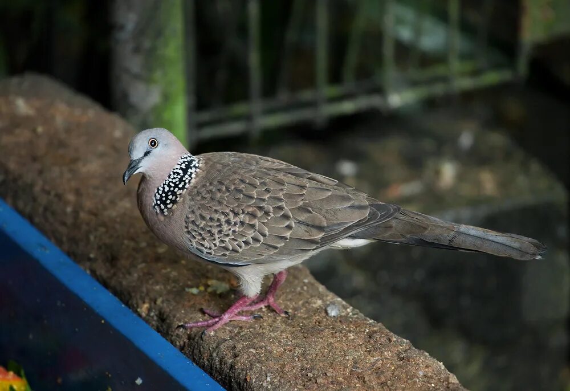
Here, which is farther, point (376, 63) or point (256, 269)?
point (376, 63)

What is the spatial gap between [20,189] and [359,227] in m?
1.87

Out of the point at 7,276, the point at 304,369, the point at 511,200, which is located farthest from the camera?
the point at 511,200

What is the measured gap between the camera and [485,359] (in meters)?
5.94

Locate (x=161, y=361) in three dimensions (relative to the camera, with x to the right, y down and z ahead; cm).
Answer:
(-42, 56, 307)

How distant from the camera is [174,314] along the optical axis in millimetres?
3574

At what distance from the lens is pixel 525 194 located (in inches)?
231

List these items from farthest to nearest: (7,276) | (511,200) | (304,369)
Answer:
(511,200), (7,276), (304,369)

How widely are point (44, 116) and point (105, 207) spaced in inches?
37.4

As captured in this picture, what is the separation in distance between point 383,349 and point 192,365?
71 cm

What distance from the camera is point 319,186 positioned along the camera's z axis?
3.47 meters

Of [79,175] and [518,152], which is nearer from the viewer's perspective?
[79,175]

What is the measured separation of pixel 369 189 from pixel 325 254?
674 mm

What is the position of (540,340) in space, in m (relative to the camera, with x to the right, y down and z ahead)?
(1.71, 0.97, 6.07)

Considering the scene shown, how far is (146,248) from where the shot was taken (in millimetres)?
4004

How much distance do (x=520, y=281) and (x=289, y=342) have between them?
2.83 meters

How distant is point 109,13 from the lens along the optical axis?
506 centimetres

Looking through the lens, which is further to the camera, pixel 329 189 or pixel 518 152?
pixel 518 152

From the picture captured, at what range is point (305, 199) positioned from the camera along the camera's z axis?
341 centimetres

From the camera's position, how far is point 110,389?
335cm

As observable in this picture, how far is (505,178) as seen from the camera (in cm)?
602

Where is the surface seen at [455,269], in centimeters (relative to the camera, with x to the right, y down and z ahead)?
(106, 46, 559)

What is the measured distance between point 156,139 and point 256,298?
787 mm
